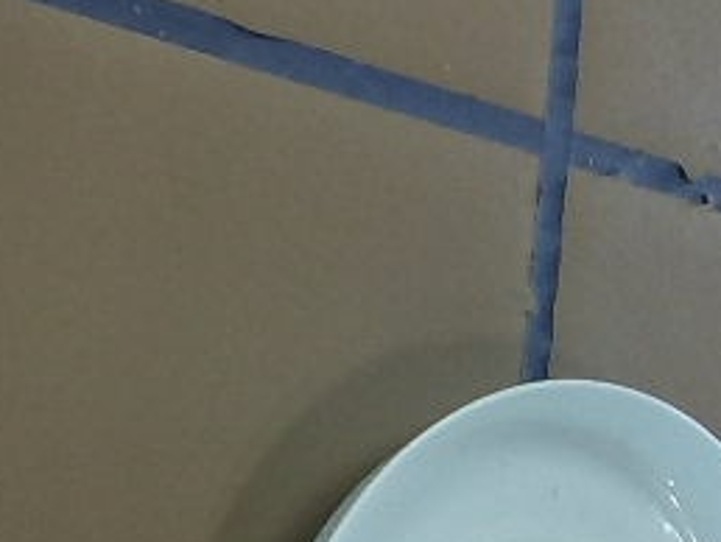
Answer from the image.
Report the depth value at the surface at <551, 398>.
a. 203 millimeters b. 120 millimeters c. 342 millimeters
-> c
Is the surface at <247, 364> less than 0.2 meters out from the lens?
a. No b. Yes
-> a
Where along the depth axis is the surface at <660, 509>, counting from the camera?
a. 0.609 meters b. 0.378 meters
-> b
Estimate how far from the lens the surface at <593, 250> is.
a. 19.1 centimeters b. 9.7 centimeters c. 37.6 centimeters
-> c
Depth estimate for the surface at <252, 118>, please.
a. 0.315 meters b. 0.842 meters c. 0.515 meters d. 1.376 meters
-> a
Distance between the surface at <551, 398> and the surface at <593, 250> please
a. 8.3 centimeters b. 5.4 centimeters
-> b
